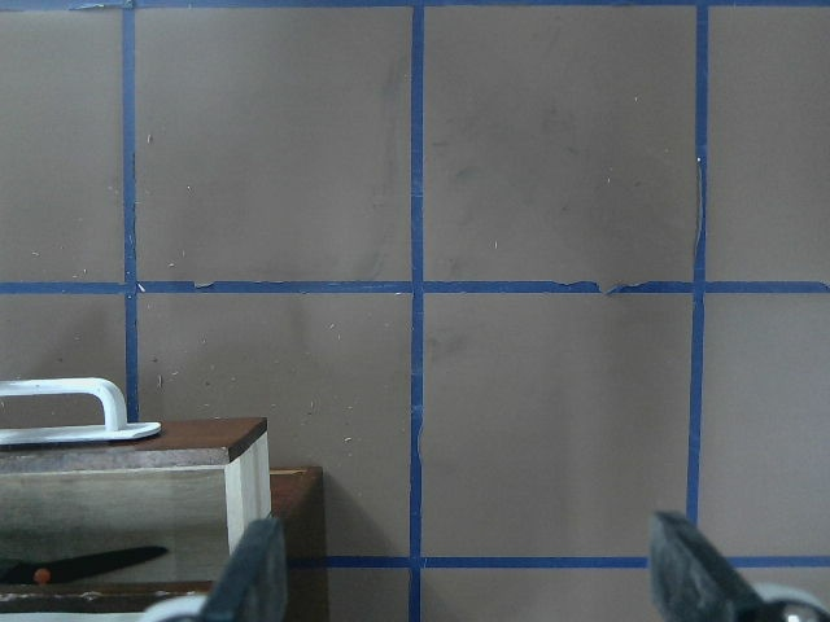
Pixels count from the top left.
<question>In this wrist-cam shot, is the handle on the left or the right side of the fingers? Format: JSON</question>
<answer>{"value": "left"}</answer>
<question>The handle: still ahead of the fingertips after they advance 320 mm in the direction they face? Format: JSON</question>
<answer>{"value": false}</answer>
